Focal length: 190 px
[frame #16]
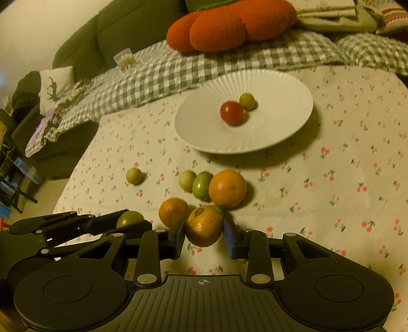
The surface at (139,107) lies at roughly 48.6 cm from the camera.
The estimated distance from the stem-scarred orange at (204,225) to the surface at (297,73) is 35.4 cm.
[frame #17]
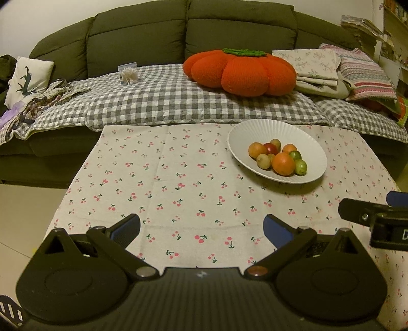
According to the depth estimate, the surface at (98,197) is 31.1 cm from the camera.
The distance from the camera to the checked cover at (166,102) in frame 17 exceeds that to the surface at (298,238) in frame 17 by 39.8 cm.
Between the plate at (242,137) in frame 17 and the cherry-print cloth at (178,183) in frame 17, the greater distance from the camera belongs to the plate.
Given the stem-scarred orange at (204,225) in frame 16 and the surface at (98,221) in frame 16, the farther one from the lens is the surface at (98,221) in frame 16.
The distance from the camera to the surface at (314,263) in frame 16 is 5.8 cm.
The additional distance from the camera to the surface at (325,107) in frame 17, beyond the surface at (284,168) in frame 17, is 25.7 cm.
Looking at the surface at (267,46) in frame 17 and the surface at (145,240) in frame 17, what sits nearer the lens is the surface at (145,240) in frame 17.
